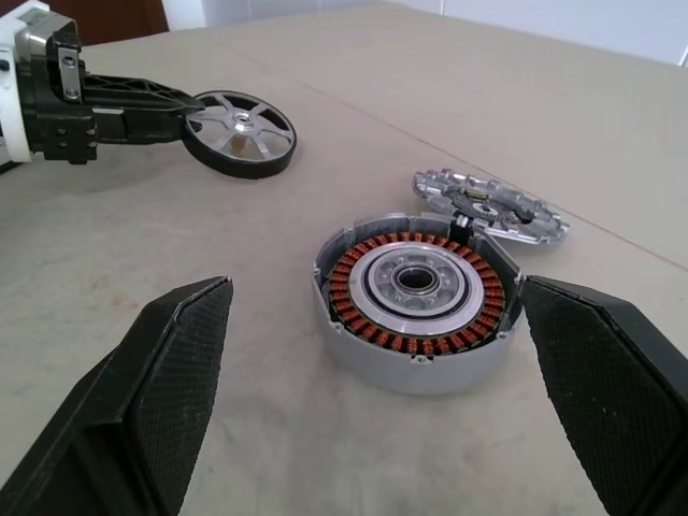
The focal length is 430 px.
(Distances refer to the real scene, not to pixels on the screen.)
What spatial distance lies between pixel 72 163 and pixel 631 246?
32.8 centimetres

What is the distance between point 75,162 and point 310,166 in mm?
150

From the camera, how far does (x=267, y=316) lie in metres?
0.205

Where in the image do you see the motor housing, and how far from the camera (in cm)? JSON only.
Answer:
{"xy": [417, 302], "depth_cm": 17.9}

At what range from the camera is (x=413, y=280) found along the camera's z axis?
0.630 ft

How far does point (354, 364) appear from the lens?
17.2 cm

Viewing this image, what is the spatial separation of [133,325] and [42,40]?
0.772 ft

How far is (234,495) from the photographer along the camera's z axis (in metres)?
0.144

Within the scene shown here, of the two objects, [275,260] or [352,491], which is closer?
[352,491]

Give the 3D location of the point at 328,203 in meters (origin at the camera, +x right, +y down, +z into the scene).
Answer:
(-0.007, -0.035, 0.274)

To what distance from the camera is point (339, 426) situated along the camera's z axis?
0.162m

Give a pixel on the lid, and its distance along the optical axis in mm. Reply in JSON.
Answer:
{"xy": [489, 202], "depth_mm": 260}

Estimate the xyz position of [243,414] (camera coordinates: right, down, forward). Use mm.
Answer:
(-38, 61, 167)

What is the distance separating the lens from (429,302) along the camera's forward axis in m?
0.178

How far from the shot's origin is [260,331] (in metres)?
0.198

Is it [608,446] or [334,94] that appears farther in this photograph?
[334,94]

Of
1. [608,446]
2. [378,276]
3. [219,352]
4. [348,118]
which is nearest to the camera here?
[608,446]

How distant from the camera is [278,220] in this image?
26.1 centimetres

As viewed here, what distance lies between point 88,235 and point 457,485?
240 mm
